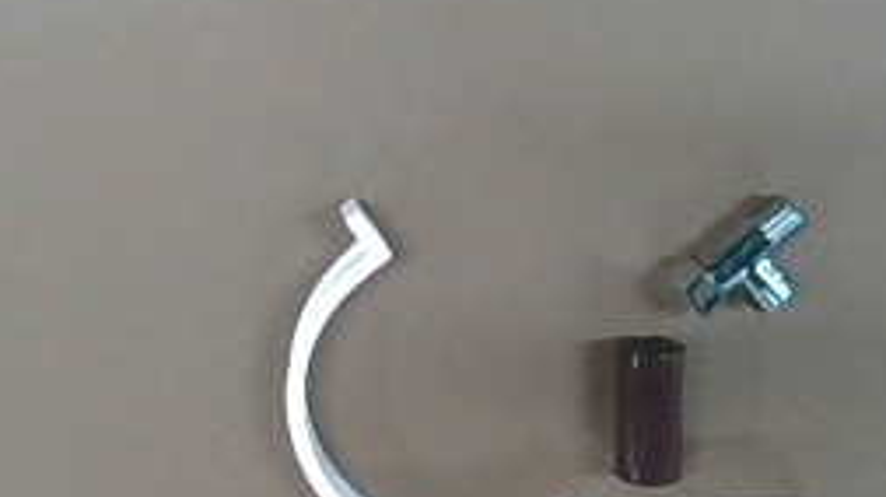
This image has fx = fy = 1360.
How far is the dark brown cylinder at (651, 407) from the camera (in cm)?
60.1
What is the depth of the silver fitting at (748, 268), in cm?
57.3
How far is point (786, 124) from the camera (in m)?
0.581
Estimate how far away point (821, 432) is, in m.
0.610
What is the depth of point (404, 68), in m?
0.585
